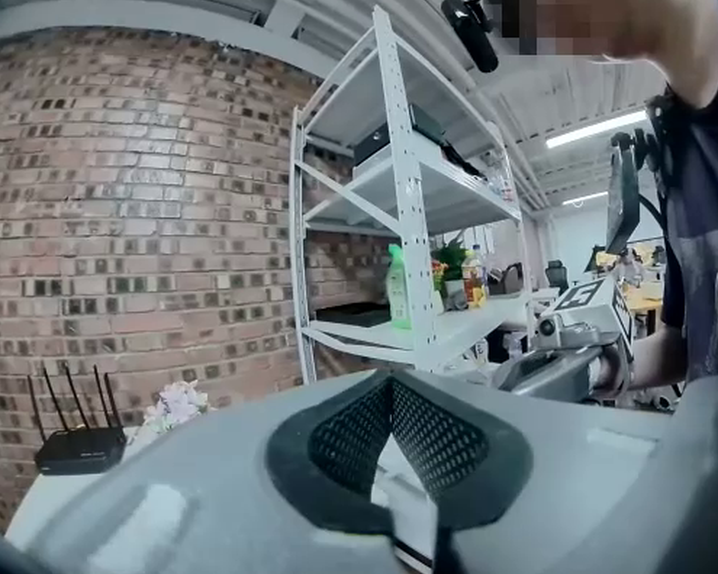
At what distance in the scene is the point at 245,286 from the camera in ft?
2.53

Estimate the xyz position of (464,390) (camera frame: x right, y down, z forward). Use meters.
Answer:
(0.045, 0.046, 0.085)

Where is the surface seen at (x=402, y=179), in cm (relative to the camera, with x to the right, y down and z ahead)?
(7.9, -20.4, 37.7)

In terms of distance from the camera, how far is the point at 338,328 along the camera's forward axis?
0.73 m

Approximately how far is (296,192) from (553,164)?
4.41 metres

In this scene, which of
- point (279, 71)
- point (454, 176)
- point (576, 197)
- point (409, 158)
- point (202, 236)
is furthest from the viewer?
point (576, 197)

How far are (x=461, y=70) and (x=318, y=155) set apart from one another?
48.15 inches

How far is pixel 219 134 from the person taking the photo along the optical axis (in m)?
0.69

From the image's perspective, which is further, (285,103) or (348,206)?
(285,103)

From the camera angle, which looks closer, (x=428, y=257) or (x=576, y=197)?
(x=428, y=257)

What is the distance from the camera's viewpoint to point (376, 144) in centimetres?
53.0

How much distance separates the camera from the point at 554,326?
17.4cm

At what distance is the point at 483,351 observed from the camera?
1.04 meters

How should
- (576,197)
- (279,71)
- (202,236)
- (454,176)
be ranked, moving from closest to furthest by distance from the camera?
(454,176)
(202,236)
(279,71)
(576,197)

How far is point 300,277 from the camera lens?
2.756ft

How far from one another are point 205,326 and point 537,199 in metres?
5.14

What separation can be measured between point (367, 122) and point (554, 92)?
238.7cm

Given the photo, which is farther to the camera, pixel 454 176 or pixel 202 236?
pixel 202 236

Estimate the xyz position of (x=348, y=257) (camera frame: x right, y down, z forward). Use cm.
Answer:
(-5.0, -14.2, 104.6)

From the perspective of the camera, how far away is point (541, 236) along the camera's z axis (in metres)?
3.99

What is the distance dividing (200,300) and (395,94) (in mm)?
831

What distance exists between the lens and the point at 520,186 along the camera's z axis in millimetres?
2849

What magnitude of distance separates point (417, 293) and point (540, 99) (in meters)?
2.87
